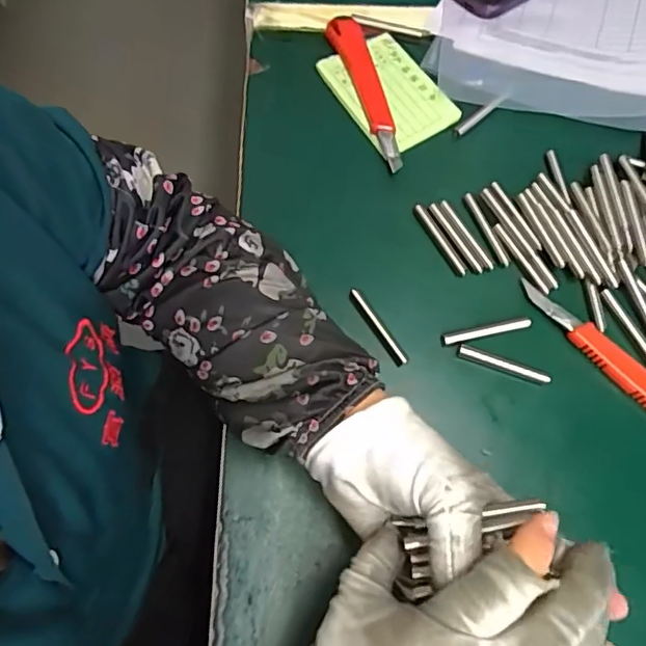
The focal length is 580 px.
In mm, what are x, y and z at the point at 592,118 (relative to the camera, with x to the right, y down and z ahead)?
(195, -148, 419)

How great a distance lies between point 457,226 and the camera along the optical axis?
1.303 ft

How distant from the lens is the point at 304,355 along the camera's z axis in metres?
0.301

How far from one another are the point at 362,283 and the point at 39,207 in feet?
0.714

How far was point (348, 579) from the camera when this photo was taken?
0.864 ft

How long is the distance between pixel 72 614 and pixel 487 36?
47.7cm

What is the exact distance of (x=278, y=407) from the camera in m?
0.295

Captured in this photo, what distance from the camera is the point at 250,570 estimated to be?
1.059 feet

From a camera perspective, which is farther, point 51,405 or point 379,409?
point 379,409

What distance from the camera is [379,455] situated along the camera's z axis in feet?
0.870

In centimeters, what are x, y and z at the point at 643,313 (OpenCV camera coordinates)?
(21.1, -0.7, 38.1)

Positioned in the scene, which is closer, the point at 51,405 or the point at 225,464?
the point at 51,405

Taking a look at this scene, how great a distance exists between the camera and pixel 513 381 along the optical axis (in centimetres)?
36.9

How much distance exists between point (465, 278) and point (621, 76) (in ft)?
0.660

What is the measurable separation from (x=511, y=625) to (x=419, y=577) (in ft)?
0.159

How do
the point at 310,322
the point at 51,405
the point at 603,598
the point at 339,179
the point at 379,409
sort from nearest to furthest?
the point at 603,598, the point at 51,405, the point at 379,409, the point at 310,322, the point at 339,179

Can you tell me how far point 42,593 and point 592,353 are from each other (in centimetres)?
33.0

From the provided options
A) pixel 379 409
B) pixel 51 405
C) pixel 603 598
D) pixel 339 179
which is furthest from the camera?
pixel 339 179

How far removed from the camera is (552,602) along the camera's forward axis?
0.719 ft

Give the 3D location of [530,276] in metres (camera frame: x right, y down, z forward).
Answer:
(0.139, -0.031, 0.388)

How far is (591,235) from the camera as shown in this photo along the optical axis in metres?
0.390

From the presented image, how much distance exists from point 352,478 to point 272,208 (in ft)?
0.756

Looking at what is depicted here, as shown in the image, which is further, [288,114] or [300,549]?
[288,114]
